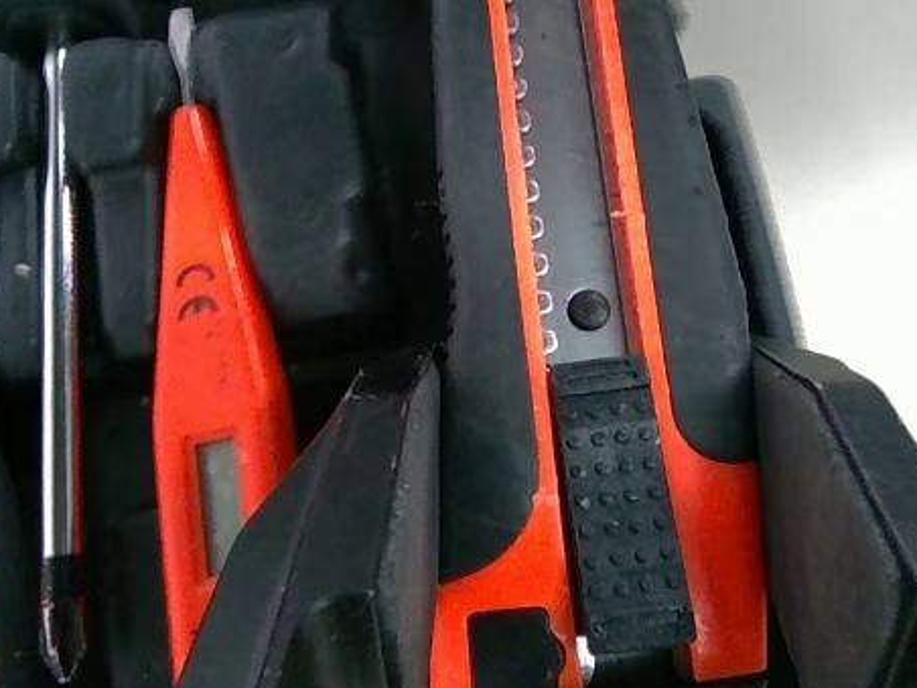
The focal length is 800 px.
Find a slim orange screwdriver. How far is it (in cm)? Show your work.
Position in the image: (222, 415)
Endpoints: (159, 346), (274, 341)
Size in pixels = sqrt((274 - 159)^2 + (346 - 341)^2) = 115 px
Actual size ≈ 1.5 cm
Distance = focal length * actual size / size in pixels = 800 * 1.5 / 115 = 10.4 cm
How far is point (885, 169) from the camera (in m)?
0.140
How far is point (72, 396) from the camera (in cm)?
10.5
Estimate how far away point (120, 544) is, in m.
0.102
